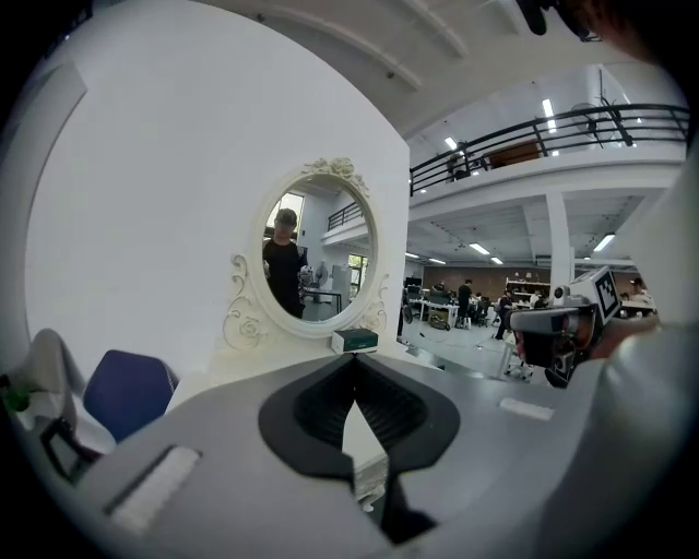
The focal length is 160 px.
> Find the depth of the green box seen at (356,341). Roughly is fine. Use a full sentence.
Looking through the camera, the green box seen at (356,341) is about 22 inches away.
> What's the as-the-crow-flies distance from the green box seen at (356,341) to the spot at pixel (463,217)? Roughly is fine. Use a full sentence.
Going straight from the green box seen at (356,341) to the spot at pixel (463,217) covers 131 inches.
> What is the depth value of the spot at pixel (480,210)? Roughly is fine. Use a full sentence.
The camera sees the spot at pixel (480,210) at a depth of 75 inches.
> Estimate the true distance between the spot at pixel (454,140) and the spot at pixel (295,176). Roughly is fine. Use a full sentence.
The estimated distance from the spot at pixel (295,176) to the spot at pixel (454,140) is 187 inches.
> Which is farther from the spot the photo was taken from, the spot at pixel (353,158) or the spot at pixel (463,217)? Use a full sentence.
Of the two, the spot at pixel (353,158) and the spot at pixel (463,217), the farther is the spot at pixel (463,217).
